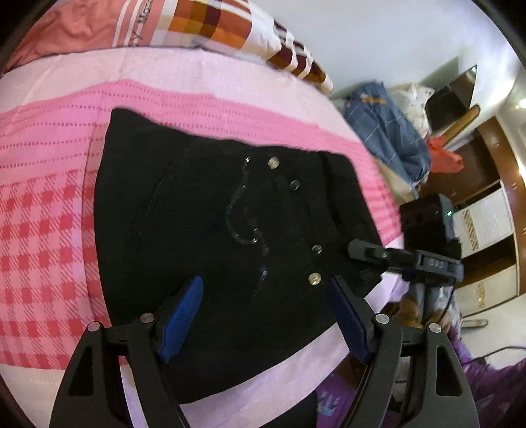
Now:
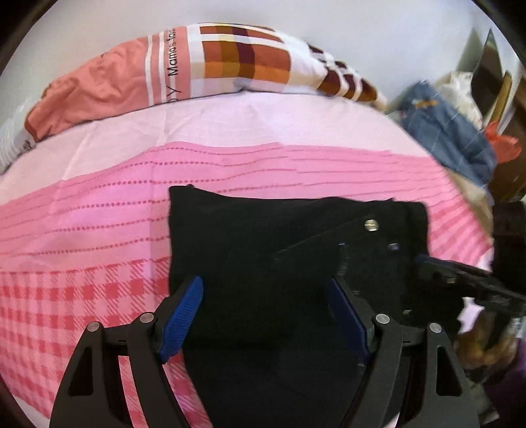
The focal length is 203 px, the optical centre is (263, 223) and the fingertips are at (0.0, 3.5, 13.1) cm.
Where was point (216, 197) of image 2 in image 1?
[149, 122]
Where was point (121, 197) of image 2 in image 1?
[70, 119]
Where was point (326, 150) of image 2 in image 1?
[256, 110]
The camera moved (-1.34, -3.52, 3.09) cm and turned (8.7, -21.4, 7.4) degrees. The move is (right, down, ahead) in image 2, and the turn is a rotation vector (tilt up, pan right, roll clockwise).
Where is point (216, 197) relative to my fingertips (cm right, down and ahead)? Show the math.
Same point in image 1: (149, 122)
Lens distortion: too large to triangulate
Depth ~ 14.6 cm
Right of the camera = (x - centre x) * depth / focal length = (216 - 263) * 14.6 / 203 = -3.4 cm
Down from the camera = (y - centre y) * depth / focal length = (197 - 223) * 14.6 / 203 = -1.9 cm
Offset = (right, down, depth) - fingertips = (-3.4, -1.9, 14.6) - (0.0, 3.5, 13.1) = (-3.4, -5.4, 1.5) cm
Between the fingers? no
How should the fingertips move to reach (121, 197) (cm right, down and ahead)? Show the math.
Same point in image 1: (70, 119)
Lens distortion: too large to triangulate
Depth ~ 15.7 cm
Right of the camera ~ -13.5 cm
Down from the camera ~ -2.4 cm
Offset = (right, down, depth) - fingertips = (-13.5, -2.4, 15.7) - (0.0, 3.5, 13.1) = (-13.5, -5.9, 2.6) cm
Between the fingers? no
